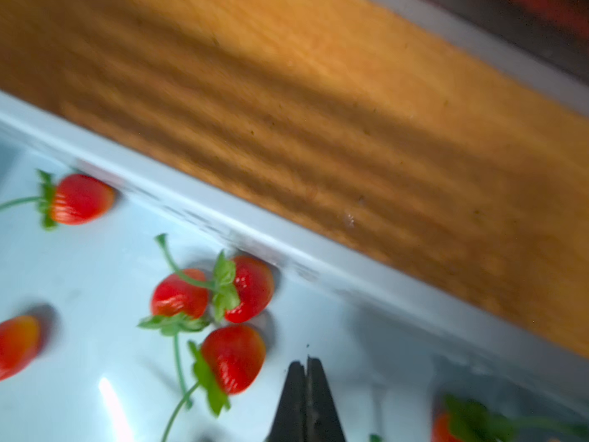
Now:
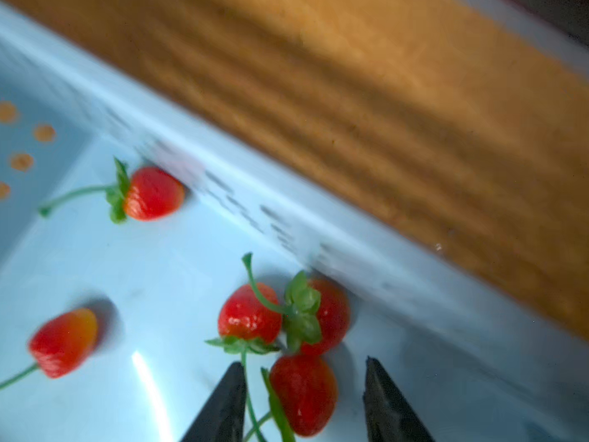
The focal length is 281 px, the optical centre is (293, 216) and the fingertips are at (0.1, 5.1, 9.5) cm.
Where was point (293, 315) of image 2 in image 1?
[216, 289]
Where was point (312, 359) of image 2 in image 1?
[237, 325]
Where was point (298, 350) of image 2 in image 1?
[224, 320]
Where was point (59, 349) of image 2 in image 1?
out of view
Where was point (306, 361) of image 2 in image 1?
[231, 327]
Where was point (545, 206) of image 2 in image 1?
[440, 167]
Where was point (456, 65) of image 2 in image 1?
[357, 52]
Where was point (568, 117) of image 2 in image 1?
[455, 89]
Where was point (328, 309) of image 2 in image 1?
[248, 278]
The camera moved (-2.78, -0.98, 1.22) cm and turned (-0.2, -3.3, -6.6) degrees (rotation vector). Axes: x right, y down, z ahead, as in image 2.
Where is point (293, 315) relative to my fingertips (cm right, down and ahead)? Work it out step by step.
In image 1: (216, 289)
Lens distortion: small
With the camera's turn undone = (216, 289) rotated by (0.2, 3.3, 6.6) degrees = (226, 279)
Disparity in x = 226 - 293 = -67 px
Pixels from centre = 226 - 293 = -67 px
Depth = (focal length · move right - pixels from centre · move ahead) / disparity = (281 · (-2.78) - (-67) · 1.22) / (-67) = (-781.18 - (-81.74)) / (-67) = -699.44 / (-67) = 10.4 cm
Right of the camera ≈ 0.0 cm
Down from the camera ≈ 3.4 cm
Offset = (right, down, depth) - fingertips = (0.0, 3.4, 10.4) - (0.1, 5.1, 9.5) = (-0.1, -1.7, 0.9) cm
If I closed now, would that point be between the fingertips? no
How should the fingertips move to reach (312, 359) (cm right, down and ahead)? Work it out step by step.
In image 1: (237, 325)
Lens distortion: small
With the camera's turn undone = (237, 325) rotated by (0.2, 3.3, 6.6) degrees = (242, 317)
Disparity in x = 242 - 312 = -70 px
Pixels from centre = 242 - 293 = -51 px
Depth = (focal length · move right - pixels from centre · move ahead) / disparity = (281 · (-2.78) - (-51) · 1.22) / (-70) = (-781.18 - (-62.22)) / (-70) = -718.96 / (-70) = 10.3 cm
Right of the camera ≈ 0.7 cm
Down from the camera ≈ 4.9 cm
Offset = (right, down, depth) - fingertips = (0.7, 4.9, 10.3) - (0.1, 5.1, 9.5) = (0.6, -0.2, 0.8) cm
If I closed now, would that point be between the fingertips? maybe
